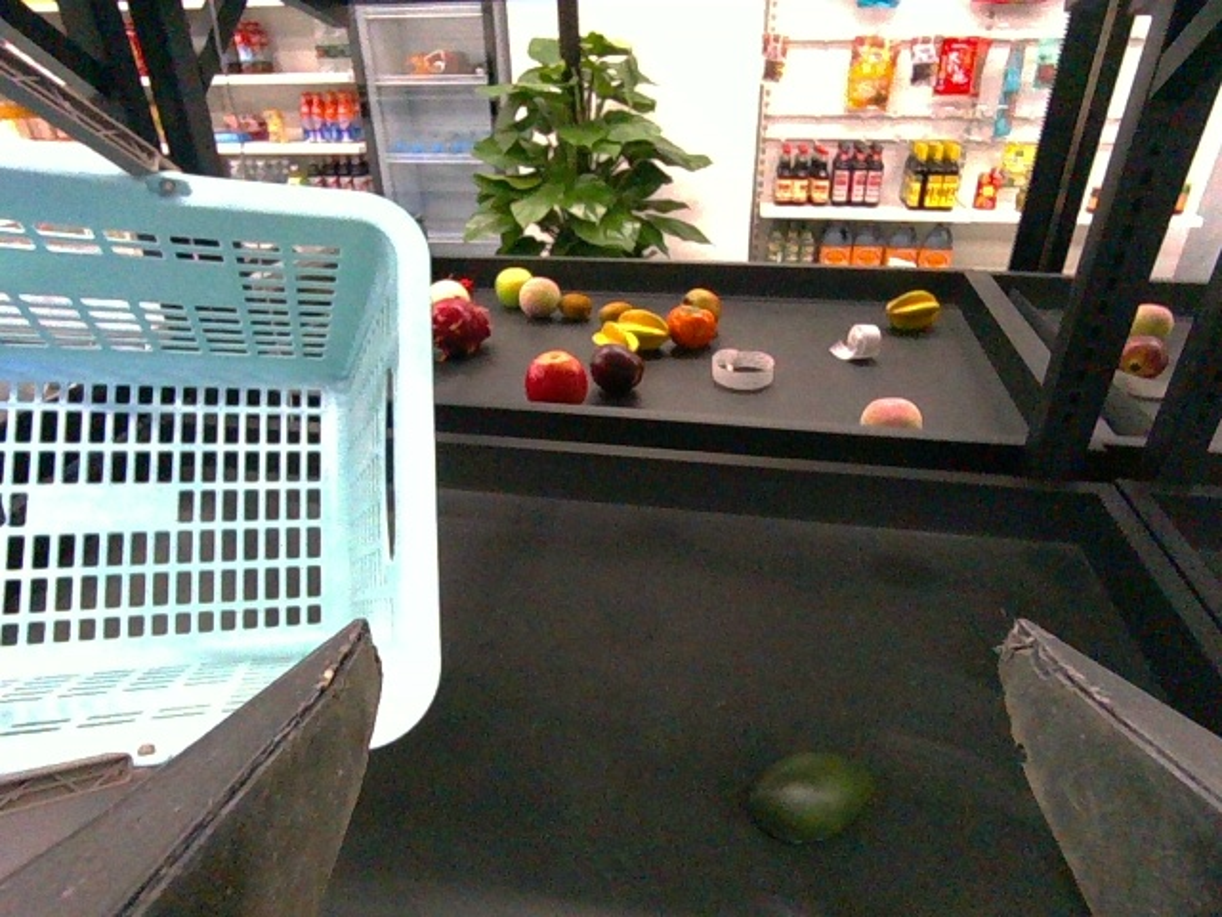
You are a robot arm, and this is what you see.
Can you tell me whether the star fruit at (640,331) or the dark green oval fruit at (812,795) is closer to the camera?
The dark green oval fruit.
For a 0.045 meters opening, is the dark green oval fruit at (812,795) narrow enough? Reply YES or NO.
NO.
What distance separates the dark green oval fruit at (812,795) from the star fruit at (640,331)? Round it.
0.91 meters.
